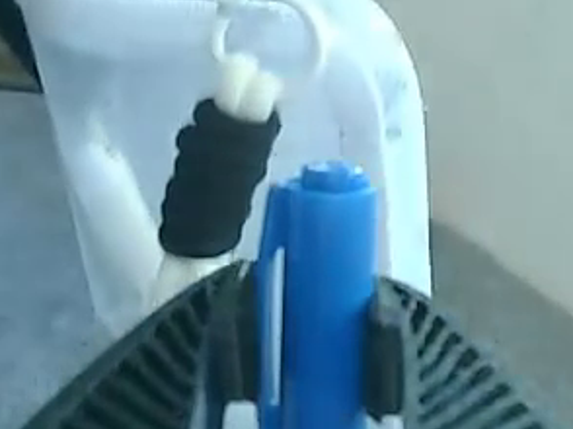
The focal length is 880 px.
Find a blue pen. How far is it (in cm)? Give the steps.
Location: (320, 213)
Edges: (263, 375), (362, 380)
Size in pixels = sqrt((362 - 263)**2 + (380 - 375)**2) = 99 px
Real size ~ 1.4 cm
Depth = focal length * real size / size in pixels = 880 * 1.4 / 99 = 12.4 cm
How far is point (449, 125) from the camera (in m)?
0.68
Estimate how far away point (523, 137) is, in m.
0.62
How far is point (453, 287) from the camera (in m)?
0.56
